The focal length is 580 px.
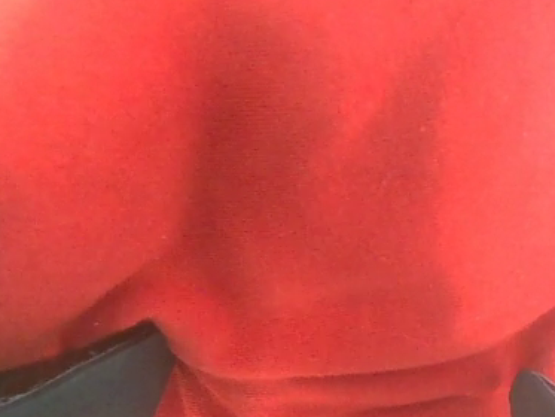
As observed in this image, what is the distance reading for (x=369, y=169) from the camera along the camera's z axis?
11.8 centimetres

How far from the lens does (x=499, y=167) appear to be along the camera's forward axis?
4.61 inches

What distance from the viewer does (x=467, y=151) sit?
0.116 m

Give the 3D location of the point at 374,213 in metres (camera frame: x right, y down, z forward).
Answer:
(0.020, 0.001, 0.121)

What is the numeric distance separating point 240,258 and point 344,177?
1.16 inches

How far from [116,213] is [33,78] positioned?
1.13 inches

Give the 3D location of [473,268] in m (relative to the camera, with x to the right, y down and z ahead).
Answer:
(0.043, 0.013, 0.123)

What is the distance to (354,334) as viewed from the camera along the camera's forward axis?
129 millimetres

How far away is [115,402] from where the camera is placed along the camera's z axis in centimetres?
12.0

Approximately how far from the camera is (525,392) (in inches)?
5.05

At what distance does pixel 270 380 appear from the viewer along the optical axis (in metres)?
0.135

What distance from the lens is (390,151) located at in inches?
4.60

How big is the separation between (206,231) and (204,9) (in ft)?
0.146

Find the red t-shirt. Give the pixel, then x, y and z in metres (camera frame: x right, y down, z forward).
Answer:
(383, 128), at (0.021, -0.016, 0.116)
